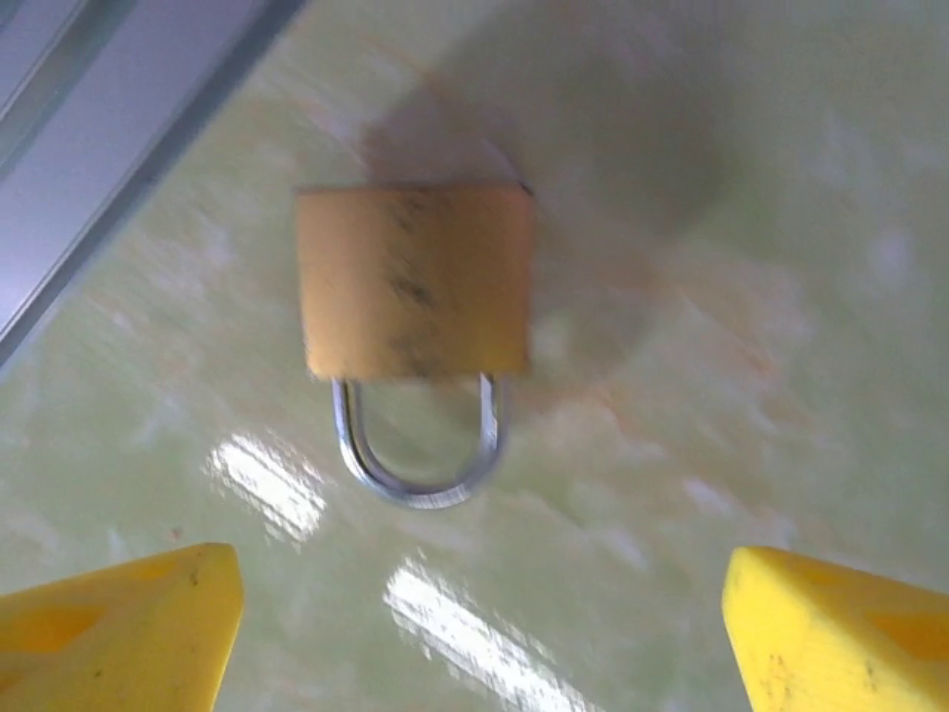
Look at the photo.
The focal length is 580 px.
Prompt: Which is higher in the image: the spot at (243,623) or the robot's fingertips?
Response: The robot's fingertips

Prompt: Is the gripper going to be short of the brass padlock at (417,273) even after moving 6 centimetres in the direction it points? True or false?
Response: False

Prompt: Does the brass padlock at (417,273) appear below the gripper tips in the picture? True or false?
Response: False

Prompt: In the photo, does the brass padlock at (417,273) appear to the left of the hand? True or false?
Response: True

